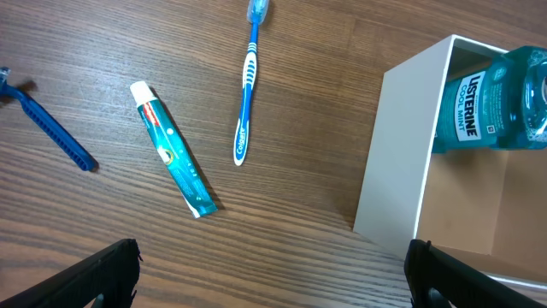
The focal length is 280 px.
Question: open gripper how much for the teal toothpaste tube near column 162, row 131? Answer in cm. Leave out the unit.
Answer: 2.4

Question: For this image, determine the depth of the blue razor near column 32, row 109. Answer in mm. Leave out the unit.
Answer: 258

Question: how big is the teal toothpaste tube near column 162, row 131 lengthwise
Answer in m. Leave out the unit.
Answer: 0.143

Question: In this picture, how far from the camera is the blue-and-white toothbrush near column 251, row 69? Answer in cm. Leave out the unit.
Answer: 28.3

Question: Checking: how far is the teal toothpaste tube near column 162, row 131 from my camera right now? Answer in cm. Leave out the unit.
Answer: 26.3

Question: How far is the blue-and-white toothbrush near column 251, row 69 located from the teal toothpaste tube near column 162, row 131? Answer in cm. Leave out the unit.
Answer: 10.7

